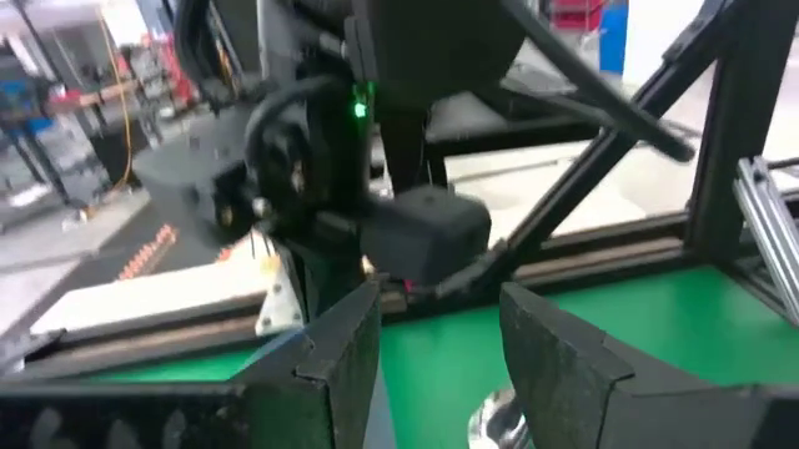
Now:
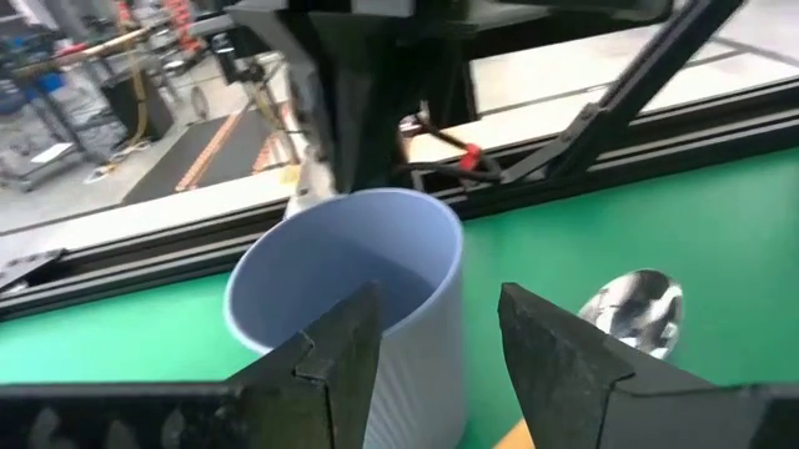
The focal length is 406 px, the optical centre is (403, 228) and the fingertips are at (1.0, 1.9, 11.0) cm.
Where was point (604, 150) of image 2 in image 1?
[520, 266]
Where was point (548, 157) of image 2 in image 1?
[470, 277]
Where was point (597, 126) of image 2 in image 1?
[508, 256]
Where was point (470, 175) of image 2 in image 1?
[409, 290]
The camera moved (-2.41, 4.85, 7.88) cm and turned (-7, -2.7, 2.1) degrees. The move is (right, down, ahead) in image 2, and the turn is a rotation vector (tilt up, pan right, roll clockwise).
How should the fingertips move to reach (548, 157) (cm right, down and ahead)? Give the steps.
Match in image 1: (470, 277)
Lens distortion: small
Corrected for the turn = (470, 277) rotated by (7, 2.7, -2.1) degrees = (490, 225)
Shift in y = 225 - 157 = 68 px
Pixels from centre = 225 - 228 = -3 px
Depth = (focal length · move down - pixels from centre · move ahead) / shift = (406 · 4.85 - (-3) · 7.88) / 68 = (1969.1 - (-23.64)) / 68 = 1992.74 / 68 = 29.3 cm
Right of the camera = (x - centre x) · depth / focal length = (548 - 403) · 29.3 / 406 = 10.5 cm
Down from the camera = (y - centre y) · depth / focal length = (157 - 228) · 29.3 / 406 = -5.1 cm
Offset = (right, down, depth) - fingertips = (10.5, -5.1, 29.3) - (1.0, 1.9, 11.0) = (9.5, -7.0, 18.3) cm
Between the fingers? no
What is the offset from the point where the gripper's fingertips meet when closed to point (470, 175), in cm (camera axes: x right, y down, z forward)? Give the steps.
Match in image 1: (409, 290)
Lens distortion: small
Corrected for the turn = (409, 290) rotated by (7, 2.7, -2.1) degrees = (429, 239)
Shift in y = 239 - 175 = 64 px
Pixels from centre = 239 - 228 = 11 px
Depth = (focal length · move down - pixels from centre · move ahead) / shift = (406 · 4.85 - 11 · 7.88) / 64 = (1969.1 - 86.68) / 64 = 1882.42 / 64 = 29.4 cm
Right of the camera = (x - centre x) · depth / focal length = (470 - 403) · 29.4 / 406 = 4.9 cm
Down from the camera = (y - centre y) · depth / focal length = (175 - 228) · 29.4 / 406 = -3.8 cm
Offset = (right, down, depth) - fingertips = (4.9, -3.8, 29.4) - (1.0, 1.9, 11.0) = (3.9, -5.7, 18.4) cm
Between the fingers? no
